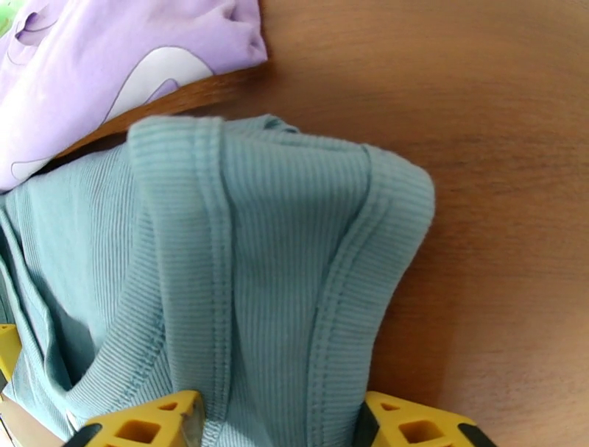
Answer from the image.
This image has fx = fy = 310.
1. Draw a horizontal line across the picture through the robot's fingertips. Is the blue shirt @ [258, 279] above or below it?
above
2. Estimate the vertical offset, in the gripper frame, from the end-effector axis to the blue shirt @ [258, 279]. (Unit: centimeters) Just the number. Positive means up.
4.4
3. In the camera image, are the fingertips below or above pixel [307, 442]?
above
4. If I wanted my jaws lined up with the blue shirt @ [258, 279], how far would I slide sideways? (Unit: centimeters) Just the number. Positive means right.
-0.9
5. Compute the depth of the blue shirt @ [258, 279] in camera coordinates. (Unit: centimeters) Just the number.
7.2
